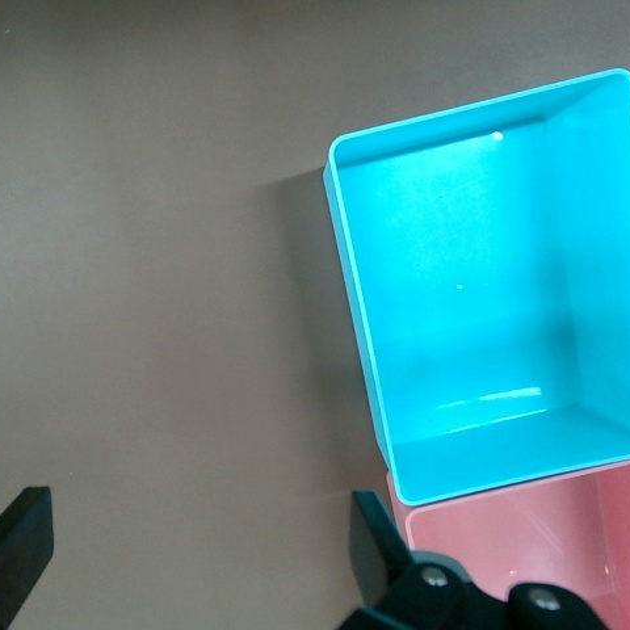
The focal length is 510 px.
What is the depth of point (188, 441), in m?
0.542
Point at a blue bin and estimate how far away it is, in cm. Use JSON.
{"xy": [491, 219], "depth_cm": 50.4}
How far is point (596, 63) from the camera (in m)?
0.481
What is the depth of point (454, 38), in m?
0.479
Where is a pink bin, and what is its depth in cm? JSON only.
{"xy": [575, 530], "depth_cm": 55.1}
